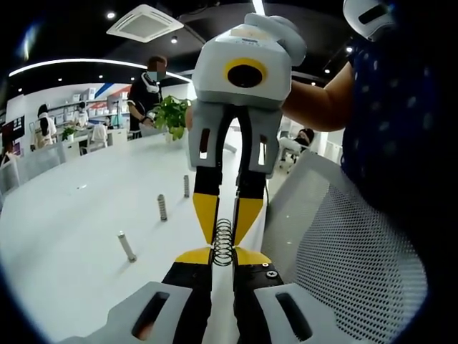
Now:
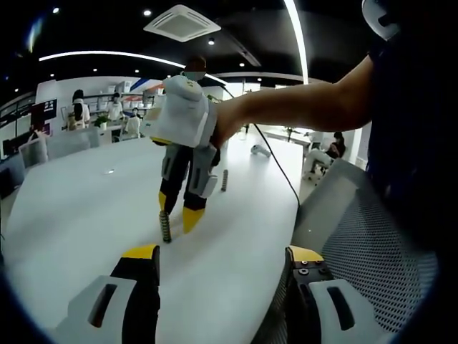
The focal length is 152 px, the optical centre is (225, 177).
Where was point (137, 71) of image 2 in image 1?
[100, 76]
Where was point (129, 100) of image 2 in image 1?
[94, 108]
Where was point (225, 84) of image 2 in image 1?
[189, 81]
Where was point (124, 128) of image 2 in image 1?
[90, 138]
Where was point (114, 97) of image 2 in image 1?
[80, 107]
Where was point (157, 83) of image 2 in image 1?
[122, 87]
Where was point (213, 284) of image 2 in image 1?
hidden
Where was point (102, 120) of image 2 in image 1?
[69, 132]
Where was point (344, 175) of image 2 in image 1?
[314, 169]
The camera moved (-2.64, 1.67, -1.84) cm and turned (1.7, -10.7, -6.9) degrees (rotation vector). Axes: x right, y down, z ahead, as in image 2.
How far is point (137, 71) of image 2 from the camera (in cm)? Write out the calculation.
Match in image 1: (100, 76)
Lens distortion: too large to triangulate
Estimated depth ≈ 376.9 cm
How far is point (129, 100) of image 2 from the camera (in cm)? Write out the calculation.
Match in image 1: (94, 108)
Lens distortion: too large to triangulate
Estimated depth ≈ 405.1 cm
